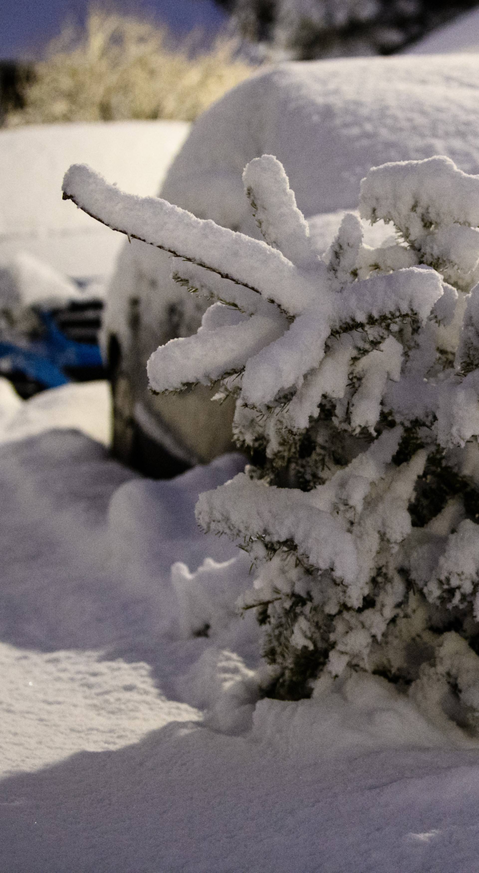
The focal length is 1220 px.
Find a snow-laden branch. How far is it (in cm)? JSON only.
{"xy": [190, 238], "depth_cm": 186.6}
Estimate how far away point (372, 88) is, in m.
2.459
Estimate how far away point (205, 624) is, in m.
2.225
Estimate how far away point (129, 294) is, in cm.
276.6
